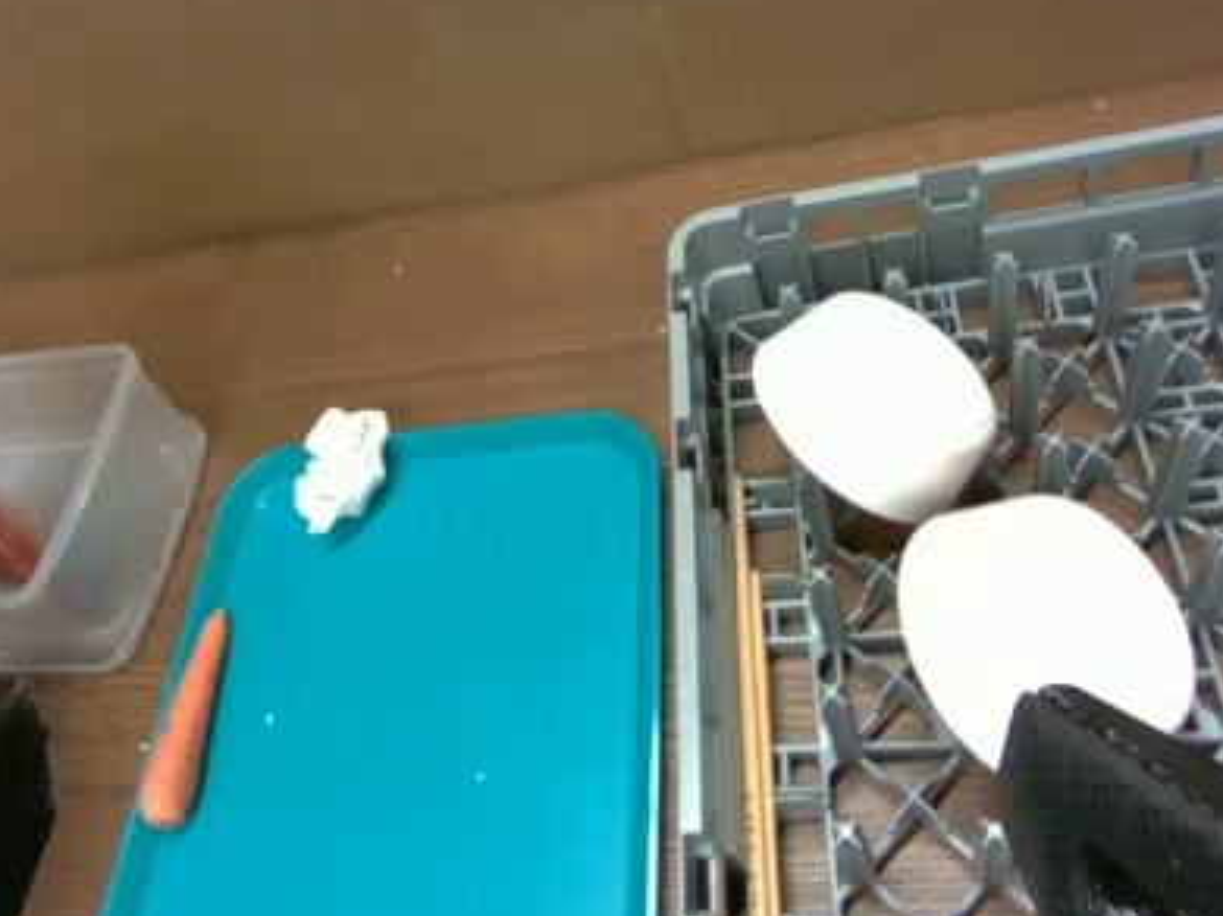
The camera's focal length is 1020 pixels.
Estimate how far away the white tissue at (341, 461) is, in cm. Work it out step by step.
Actual span ≈ 6.8 cm
Endpoints: (337, 517), (345, 411)
Apparent span = √((345 − 337)² + (517 − 411)²) = 106 px
Depth = focal length × actual span ÷ apparent span = 1020 × 6.8 ÷ 106 = 65.4 cm
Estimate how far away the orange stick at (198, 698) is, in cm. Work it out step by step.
Actual span ≈ 12.6 cm
Endpoints: (155, 827), (227, 613)
Apparent span = √((227 − 155)² + (827 − 613)²) = 226 px
Depth = focal length × actual span ÷ apparent span = 1020 × 12.6 ÷ 226 = 56.9 cm
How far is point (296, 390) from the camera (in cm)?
75.0
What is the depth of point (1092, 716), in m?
0.08
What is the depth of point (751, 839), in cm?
45.5
